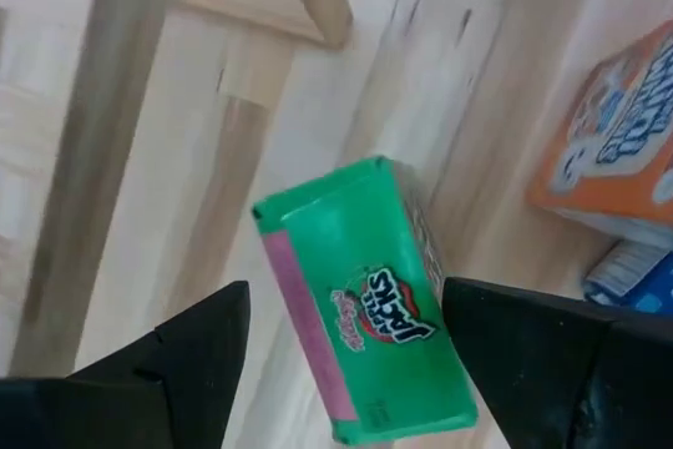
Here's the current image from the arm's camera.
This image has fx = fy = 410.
<question>Find how much the orange box at pixel column 628, row 125 is above or below the end effector axis, per the wrist camera. I need it in centimetres.</question>
<answer>That's 4.3 cm up, gripper frame.</answer>
<question>How much more must the gripper move forward for its fingers to be level with the orange box at pixel column 628, row 125? I need it in centimetres.</question>
<answer>3.7 cm ahead.</answer>
<question>How far are the gripper fingertips from the small green cereal box at pixel column 360, row 298? I need it in centimetres.</question>
<answer>Estimated at 0.6 cm.</answer>
<question>For the next grasp on the orange box at pixel column 628, row 125, shift left or shift right?</question>
<answer>I'd say right.</answer>
